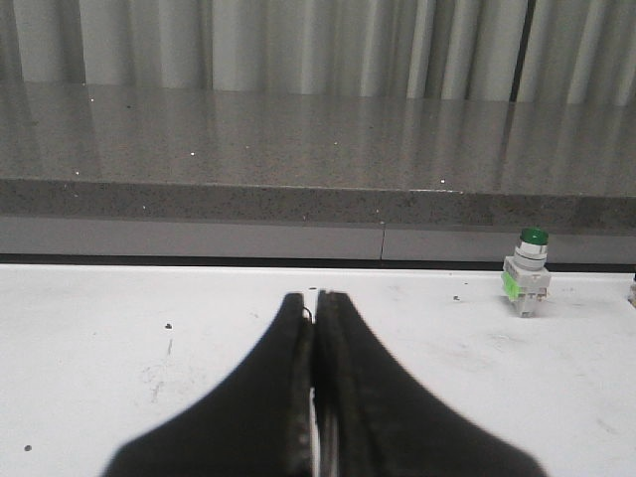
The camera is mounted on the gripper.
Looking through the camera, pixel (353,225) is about 53 centimeters away.
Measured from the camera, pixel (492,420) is 35 centimeters away.
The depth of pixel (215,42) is 106 centimeters.
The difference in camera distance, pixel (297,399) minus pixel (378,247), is -48 centimeters.
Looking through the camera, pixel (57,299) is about 46 centimeters away.
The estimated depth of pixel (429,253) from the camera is 56 centimeters.
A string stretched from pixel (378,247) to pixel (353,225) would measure 4 centimeters.
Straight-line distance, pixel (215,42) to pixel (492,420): 95 centimeters.
